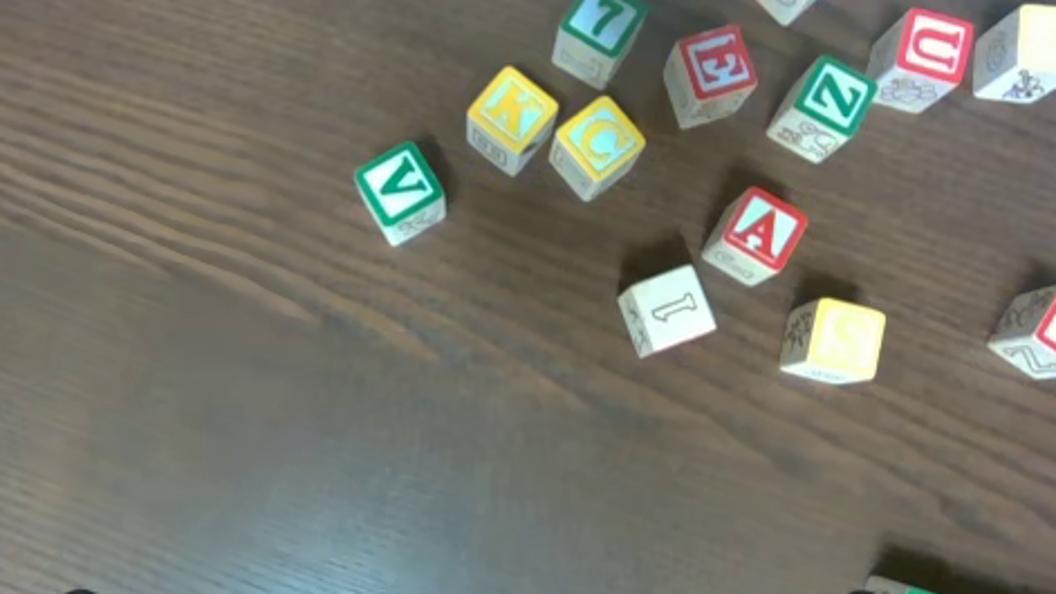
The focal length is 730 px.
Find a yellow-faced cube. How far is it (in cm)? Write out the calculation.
Location: (514, 108)
Edges: (482, 154), (538, 87)
Apparent size = √((538 − 482)² + (154 − 87)²) = 87 px
Real size ≈ 3.8 cm
Distance from the camera = focal length × real size ÷ apparent size = 730 × 3.8 ÷ 87 = 31.9 cm
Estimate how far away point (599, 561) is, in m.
0.333
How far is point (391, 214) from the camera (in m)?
0.316
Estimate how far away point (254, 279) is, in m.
0.344
